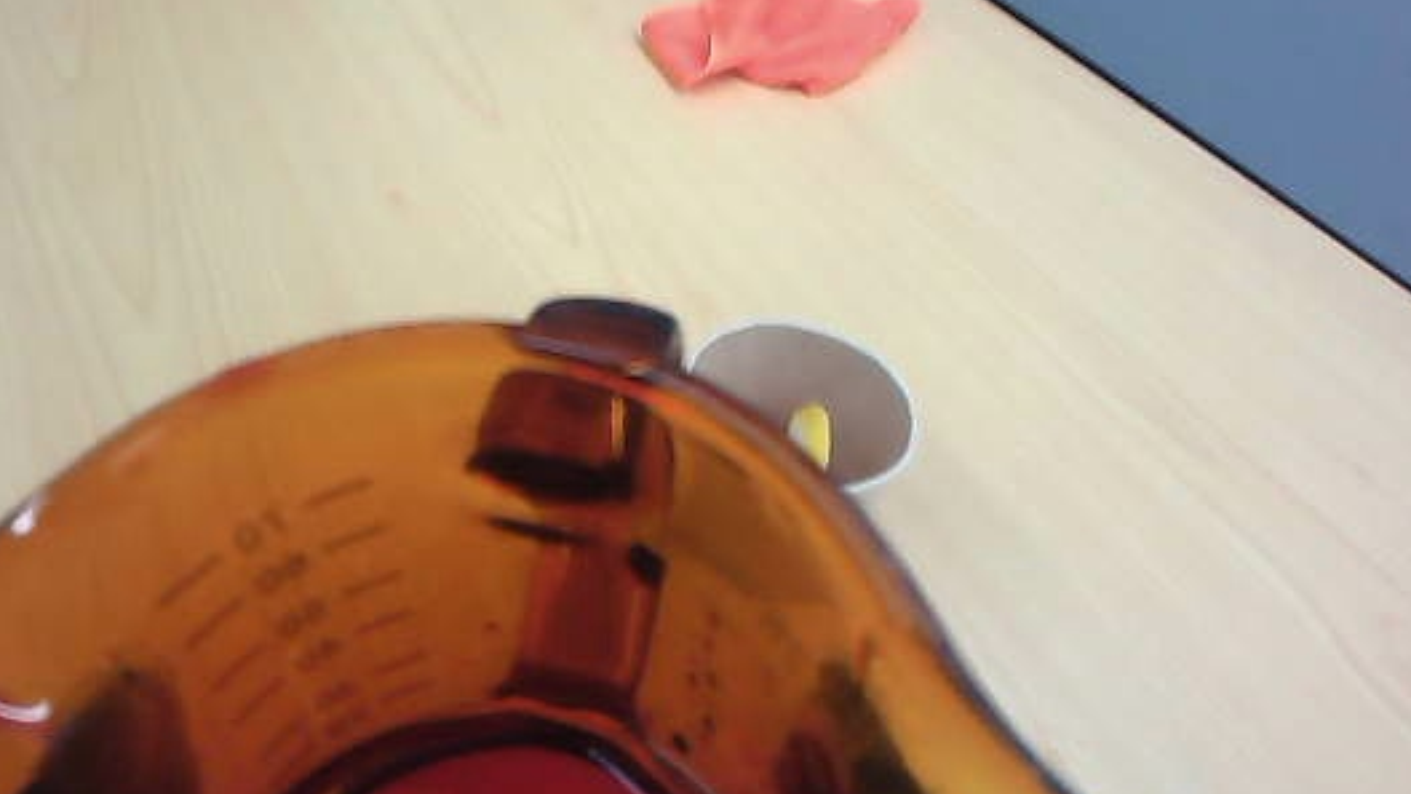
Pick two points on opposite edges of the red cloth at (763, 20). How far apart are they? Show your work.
Real span ≈ 16.1 cm
Endpoints: (651, 14), (904, 29)
Span in the image = √((904 - 651)² + (29 - 14)²) = 253 px
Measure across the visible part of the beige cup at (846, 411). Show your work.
Real span ≈ 7.1 cm
Endpoints: (736, 327), (908, 459)
Span in the image = √((908 - 736)² + (459 - 327)²) = 217 px
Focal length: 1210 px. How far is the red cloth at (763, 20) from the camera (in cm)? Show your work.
Depth = focal length × real span / span in the image = 1210 × 16.1 / 253 = 77.0 cm
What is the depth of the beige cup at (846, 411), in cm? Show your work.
Depth = focal length × real span / span in the image = 1210 × 7.1 / 217 = 39.6 cm
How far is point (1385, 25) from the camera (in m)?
1.665
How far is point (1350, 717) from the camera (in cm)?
41.5
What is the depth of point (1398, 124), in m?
1.678
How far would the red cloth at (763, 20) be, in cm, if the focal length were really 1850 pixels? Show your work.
Depth = focal length × real span / span in the image = 1850 × 16.1 / 253 = 117.7 cm
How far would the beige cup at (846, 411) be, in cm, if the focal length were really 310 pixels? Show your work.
Depth = focal length × real span / span in the image = 310 × 7.1 / 217 = 10.1 cm
